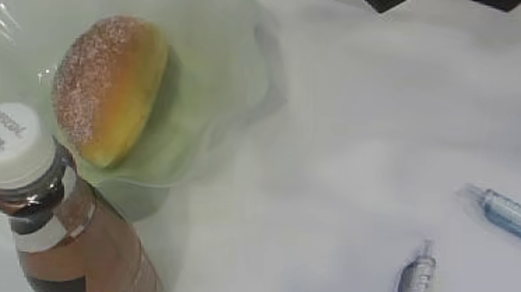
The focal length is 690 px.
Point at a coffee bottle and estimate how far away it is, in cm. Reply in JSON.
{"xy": [87, 264], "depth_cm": 31.2}
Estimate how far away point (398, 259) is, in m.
0.38
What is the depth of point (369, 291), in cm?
37.5
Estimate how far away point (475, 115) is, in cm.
42.5
